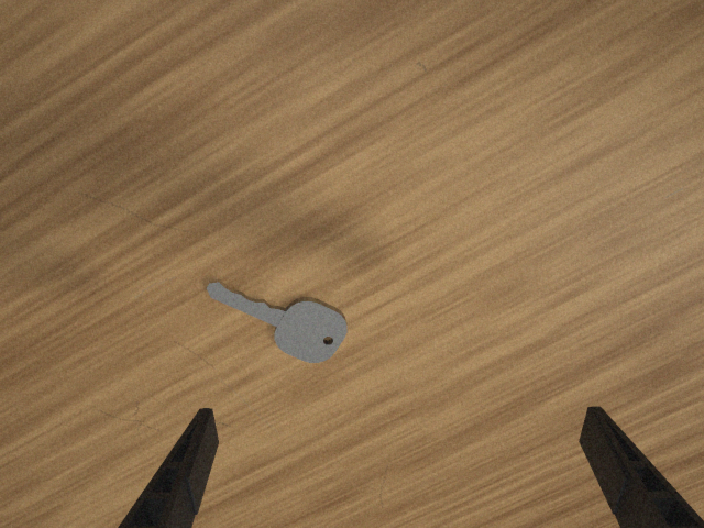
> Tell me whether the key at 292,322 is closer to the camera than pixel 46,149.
No.
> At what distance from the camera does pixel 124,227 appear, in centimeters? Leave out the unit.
18.8
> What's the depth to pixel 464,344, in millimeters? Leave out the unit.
220
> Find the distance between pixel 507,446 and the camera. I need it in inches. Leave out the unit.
9.7
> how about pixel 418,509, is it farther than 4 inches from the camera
Yes.
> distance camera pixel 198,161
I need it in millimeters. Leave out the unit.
180
